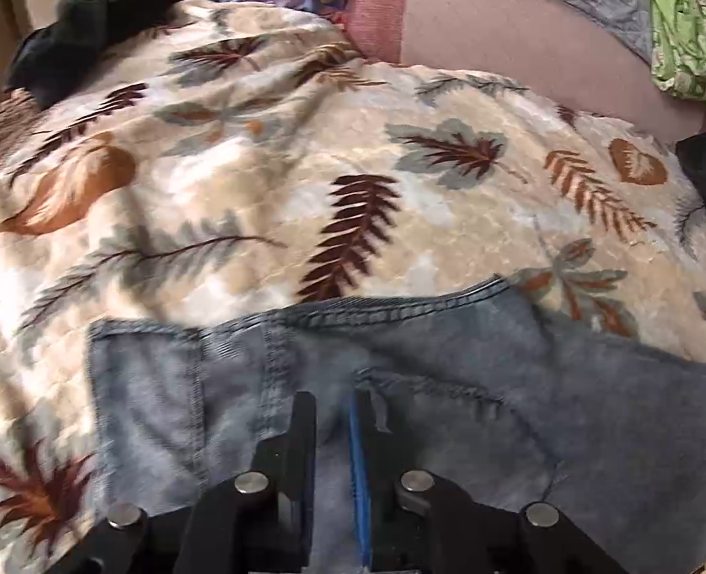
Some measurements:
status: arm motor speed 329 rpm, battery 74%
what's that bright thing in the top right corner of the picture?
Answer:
it's a piece of light green patterned fabric, only partly in view.
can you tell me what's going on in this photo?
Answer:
a two-jawed gripper is held over a faded blue-grey denim garment lying on a cream blanket with a brown, rust and grey leaf print, with more fabric in the background.
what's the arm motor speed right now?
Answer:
329 rpm
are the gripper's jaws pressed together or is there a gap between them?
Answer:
there's a gap between them, so they're open at least a little.
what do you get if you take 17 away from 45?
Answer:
28
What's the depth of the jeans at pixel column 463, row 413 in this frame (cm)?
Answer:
23
